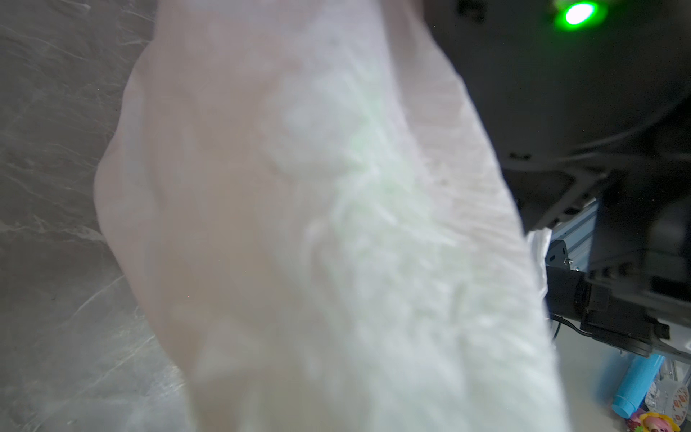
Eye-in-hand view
<question>How far away does pixel (88, 290) sit from the point where this was shot?</question>
<answer>0.174 m</answer>
<question>pixel (68, 132) further than 0.3 m from cam</question>
<answer>no</answer>
<question>Would you say pixel (63, 154) lies more than 0.28 m from where the camera is?</question>
<answer>no</answer>
